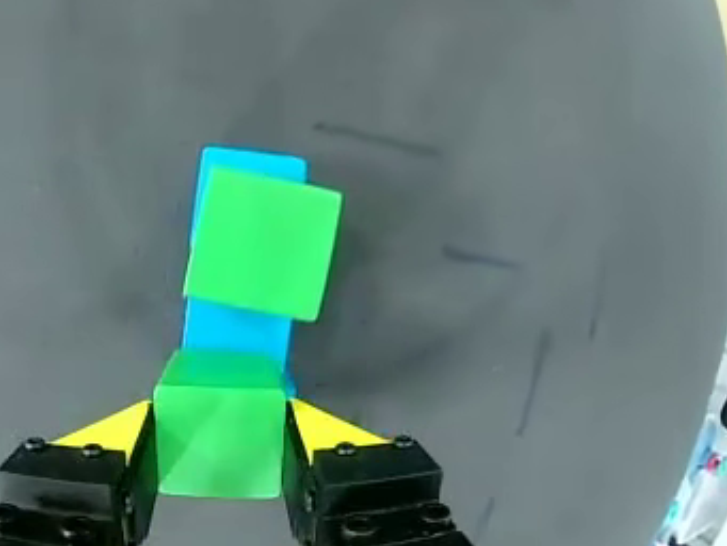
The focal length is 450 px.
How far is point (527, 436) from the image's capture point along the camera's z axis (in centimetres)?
19.3

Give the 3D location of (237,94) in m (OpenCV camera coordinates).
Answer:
(-0.041, -0.062, 0.143)

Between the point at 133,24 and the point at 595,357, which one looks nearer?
the point at 133,24

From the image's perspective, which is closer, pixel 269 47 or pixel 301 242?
pixel 301 242

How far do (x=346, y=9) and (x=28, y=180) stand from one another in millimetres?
136

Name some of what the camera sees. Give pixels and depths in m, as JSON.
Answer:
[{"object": "green cube", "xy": [218, 461], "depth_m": 0.091}]

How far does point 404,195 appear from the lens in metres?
0.164

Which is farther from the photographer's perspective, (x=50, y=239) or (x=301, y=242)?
(x=50, y=239)

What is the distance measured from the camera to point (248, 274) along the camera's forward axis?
0.305ft

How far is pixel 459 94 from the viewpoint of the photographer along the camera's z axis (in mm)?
168

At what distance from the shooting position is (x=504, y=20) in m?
0.173

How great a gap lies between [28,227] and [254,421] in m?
0.110

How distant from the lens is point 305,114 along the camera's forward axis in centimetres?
15.1

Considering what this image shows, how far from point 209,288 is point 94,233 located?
7.4 centimetres

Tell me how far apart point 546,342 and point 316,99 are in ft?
0.462

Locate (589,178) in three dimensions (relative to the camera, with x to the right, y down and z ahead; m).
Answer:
(0.110, -0.041, 0.191)

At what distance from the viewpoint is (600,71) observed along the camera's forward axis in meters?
0.192

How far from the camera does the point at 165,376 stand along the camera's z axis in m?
0.092
